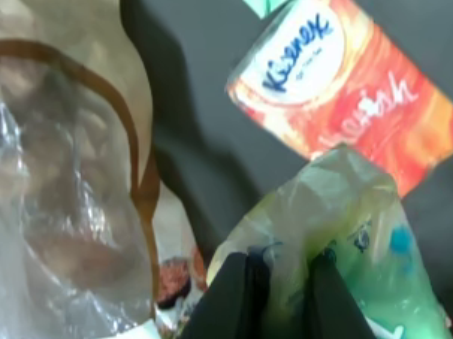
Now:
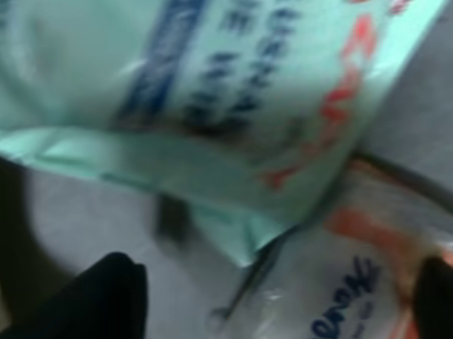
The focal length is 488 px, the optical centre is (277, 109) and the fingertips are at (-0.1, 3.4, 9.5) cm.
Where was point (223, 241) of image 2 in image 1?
[253, 3]
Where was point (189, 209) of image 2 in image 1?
out of view
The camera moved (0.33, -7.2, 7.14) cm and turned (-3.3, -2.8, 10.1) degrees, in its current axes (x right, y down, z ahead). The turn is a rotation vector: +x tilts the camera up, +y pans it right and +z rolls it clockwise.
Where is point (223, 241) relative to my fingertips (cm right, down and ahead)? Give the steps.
Same point in image 1: (253, 3)
Lens distortion: small
With the camera's turn undone = (253, 3) rotated by (3.3, 2.8, -10.1) degrees = (256, -23)
Parallax in y = -23 - 241 = -264 px
Pixels from centre = -23 - 109 = -132 px
Depth = (focal length * move down - pixels from centre * move ahead) / parallax = (488 * (-7.2) - (-132) * 7.14) / (-264) = (-3513.6 - (-942.48)) / (-264) = -2571.12 / (-264) = 9.7 cm
Right of the camera = (x - centre x) * depth / focal length = (223 - 277) * 9.7 / 488 = -1.1 cm
Down from the camera = (y - centre y) * depth / focal length = (241 - 109) * 9.7 / 488 = 2.6 cm
Offset = (right, down, depth) - fingertips = (-1.1, 2.6, 9.7) - (-0.1, 3.4, 9.5) = (-1.0, -0.8, 0.2) cm
Between the fingers? yes
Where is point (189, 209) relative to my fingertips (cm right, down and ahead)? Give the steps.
Same point in image 1: out of view, so can't triangulate
Depth: about 10.1 cm
Right of the camera = (x - centre x) * depth / focal length = (189 - 277) * 10.1 / 488 = -1.8 cm
Down from the camera = (y - centre y) * depth / focal length = (209 - 109) * 10.1 / 488 = 2.1 cm
Offset = (right, down, depth) - fingertips = (-1.8, 2.1, 10.1) - (-0.1, 3.4, 9.5) = (-1.7, -1.3, 0.6) cm
Between the fingers? maybe
